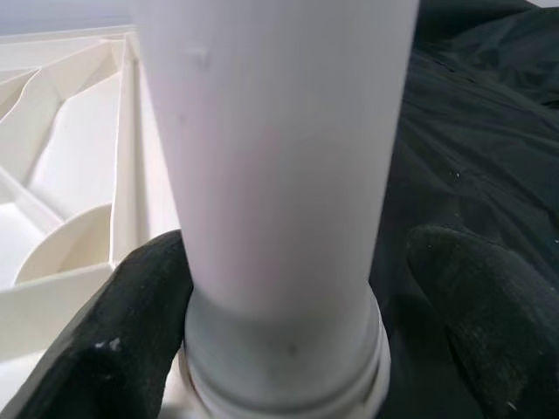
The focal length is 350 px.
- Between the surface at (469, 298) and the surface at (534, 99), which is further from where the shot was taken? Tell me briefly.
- I'd go with the surface at (534, 99).
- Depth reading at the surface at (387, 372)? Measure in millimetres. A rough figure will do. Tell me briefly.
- Looks like 81 millimetres.
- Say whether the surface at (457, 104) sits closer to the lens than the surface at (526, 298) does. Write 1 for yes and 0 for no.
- 0
